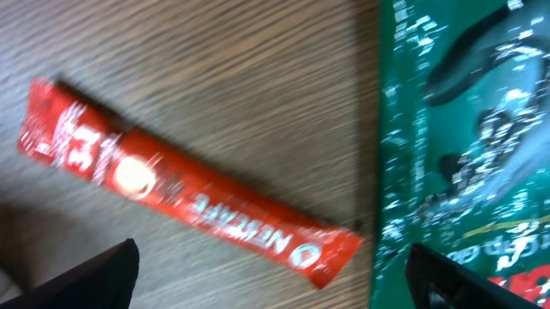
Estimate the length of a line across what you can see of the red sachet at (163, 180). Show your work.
Physical span ≈ 15.4 cm
Opposite edges: (28, 113), (340, 269)
Apparent span = √((340 − 28)² + (269 − 113)²) = 349 px
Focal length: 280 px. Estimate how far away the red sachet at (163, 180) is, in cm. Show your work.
Distance from the camera = focal length × physical span / apparent span = 280 × 15.4 / 349 = 12.4 cm
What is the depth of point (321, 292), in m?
0.151
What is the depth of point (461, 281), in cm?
6.8
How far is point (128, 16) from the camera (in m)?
0.109
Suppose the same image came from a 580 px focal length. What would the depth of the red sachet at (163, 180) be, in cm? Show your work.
Distance from the camera = focal length × physical span / apparent span = 580 × 15.4 / 349 = 25.6 cm
